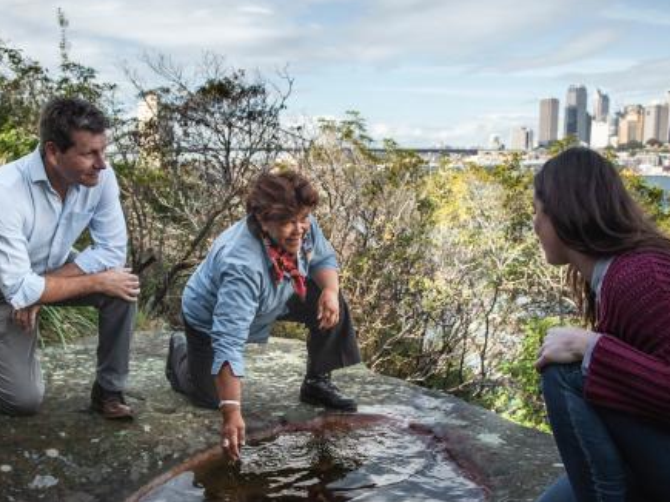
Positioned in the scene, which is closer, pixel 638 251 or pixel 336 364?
pixel 638 251

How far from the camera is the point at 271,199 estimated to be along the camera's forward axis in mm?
3305

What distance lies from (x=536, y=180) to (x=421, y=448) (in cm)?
194

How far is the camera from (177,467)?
327cm

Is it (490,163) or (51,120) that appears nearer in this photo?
(51,120)

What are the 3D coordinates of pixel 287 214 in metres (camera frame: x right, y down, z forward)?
(-0.23, -0.17, 3.29)

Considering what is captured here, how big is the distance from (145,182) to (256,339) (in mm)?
4214

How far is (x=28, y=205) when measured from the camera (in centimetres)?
342

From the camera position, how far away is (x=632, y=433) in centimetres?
190

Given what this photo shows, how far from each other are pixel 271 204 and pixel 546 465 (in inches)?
69.5

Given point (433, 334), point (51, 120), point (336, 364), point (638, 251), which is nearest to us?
point (638, 251)

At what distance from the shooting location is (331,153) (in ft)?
29.0

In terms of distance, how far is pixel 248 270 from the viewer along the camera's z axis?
3.30 metres

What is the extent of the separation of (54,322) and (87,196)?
177cm

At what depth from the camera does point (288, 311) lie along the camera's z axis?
403 cm

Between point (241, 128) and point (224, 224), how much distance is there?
3.84ft

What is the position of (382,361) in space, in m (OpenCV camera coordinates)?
(0.59, 1.36, 8.53)

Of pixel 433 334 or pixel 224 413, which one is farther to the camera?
pixel 433 334

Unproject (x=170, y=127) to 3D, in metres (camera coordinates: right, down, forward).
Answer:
(-1.76, -1.32, 7.50)

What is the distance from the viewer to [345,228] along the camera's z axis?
343 inches

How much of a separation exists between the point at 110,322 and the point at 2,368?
22.6 inches

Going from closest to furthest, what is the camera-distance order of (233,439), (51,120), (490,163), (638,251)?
1. (638,251)
2. (233,439)
3. (51,120)
4. (490,163)

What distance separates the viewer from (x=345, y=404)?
398cm
